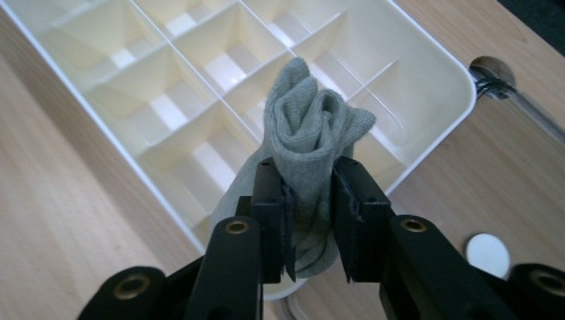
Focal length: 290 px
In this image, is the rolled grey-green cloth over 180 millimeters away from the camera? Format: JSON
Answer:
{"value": false}
